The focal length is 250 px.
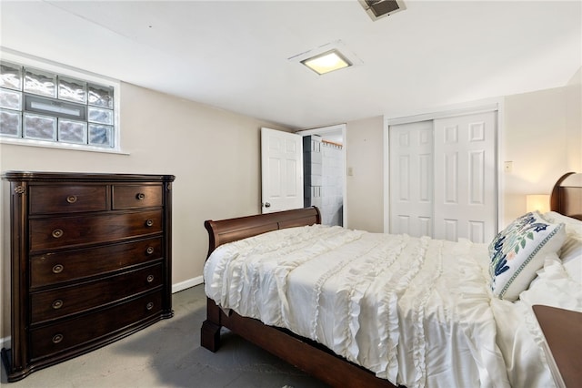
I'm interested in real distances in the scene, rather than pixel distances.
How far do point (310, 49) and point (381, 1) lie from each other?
58 centimetres

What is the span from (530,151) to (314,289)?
279 centimetres

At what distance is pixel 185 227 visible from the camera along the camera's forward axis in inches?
113

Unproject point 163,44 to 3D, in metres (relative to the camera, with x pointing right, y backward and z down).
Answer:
(-0.88, -1.71, -1.02)

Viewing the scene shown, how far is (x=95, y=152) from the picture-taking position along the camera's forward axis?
86.4 inches

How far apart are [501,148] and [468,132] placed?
0.36 meters

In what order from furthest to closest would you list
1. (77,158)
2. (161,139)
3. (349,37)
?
(161,139) → (77,158) → (349,37)

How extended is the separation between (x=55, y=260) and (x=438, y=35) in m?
2.85

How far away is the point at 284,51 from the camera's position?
180 cm

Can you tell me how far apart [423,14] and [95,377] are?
287 centimetres

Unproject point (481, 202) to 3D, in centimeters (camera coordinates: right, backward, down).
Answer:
(214, -281, 10)

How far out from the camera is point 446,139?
2994 millimetres

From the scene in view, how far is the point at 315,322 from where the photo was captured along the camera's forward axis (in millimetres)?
1212

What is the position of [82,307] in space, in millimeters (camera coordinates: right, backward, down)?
(-1427, -1705, 774)

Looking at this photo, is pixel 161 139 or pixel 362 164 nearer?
pixel 161 139

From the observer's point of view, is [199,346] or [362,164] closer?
[199,346]

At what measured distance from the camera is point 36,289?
5.08 ft

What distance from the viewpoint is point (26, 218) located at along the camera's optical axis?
59.1 inches

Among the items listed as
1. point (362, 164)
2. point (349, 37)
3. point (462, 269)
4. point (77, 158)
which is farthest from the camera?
point (362, 164)

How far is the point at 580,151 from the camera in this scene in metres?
2.12

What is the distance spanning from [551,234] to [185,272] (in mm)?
3066

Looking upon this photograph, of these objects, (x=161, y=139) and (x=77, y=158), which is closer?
(x=77, y=158)

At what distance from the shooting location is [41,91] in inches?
77.8
